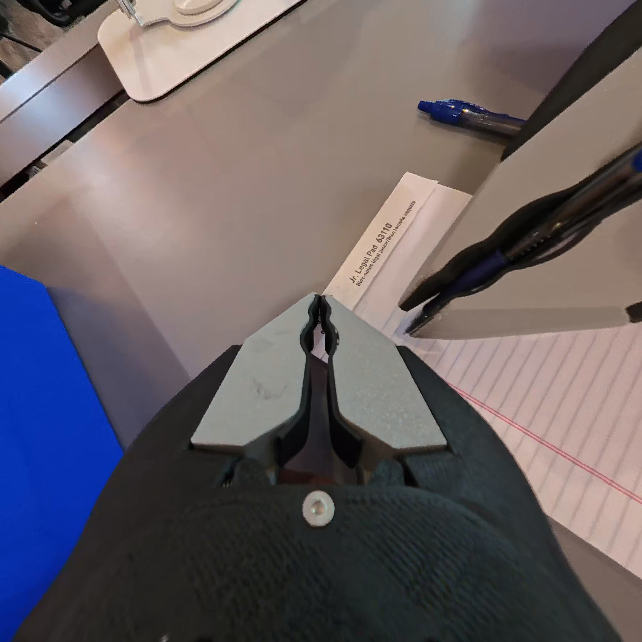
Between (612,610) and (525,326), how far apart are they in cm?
11.8

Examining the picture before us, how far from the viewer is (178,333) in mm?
175

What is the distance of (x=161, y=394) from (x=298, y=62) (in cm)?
27.6

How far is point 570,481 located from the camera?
0.115 m

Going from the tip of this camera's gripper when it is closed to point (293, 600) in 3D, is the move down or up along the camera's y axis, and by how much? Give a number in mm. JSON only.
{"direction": "down", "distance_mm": 56}

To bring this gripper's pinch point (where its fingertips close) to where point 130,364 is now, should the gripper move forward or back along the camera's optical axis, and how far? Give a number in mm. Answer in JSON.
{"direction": "forward", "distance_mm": 23}

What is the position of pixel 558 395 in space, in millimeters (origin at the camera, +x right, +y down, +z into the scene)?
(109, 34, 124)

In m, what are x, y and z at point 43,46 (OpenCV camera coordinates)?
(-1.966, -1.947, 1.912)

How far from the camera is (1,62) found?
1.488 metres

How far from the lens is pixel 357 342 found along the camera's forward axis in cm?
9.7

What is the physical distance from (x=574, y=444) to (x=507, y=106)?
0.649ft

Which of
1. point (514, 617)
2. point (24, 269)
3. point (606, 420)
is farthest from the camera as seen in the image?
point (24, 269)

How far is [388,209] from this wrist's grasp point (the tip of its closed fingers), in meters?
0.071

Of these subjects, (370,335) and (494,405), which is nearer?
(370,335)

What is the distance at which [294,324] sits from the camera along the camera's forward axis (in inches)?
4.18

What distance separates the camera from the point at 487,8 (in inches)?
7.76

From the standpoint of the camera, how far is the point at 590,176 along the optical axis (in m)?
0.077

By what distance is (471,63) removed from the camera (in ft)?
0.612

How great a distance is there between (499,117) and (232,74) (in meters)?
0.218

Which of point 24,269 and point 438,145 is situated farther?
point 24,269

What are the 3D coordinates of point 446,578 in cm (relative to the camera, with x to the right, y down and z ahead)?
(2.0, 4.0, 4.2)

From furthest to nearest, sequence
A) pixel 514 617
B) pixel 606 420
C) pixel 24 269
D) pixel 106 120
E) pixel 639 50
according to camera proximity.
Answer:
1. pixel 106 120
2. pixel 24 269
3. pixel 606 420
4. pixel 639 50
5. pixel 514 617

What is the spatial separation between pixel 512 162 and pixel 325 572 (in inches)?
4.92

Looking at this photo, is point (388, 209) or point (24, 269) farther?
point (24, 269)

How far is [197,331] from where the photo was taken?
0.565 ft

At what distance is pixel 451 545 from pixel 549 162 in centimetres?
10.8

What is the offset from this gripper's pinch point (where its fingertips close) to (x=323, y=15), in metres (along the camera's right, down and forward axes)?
(0.002, -0.249, 0.079)
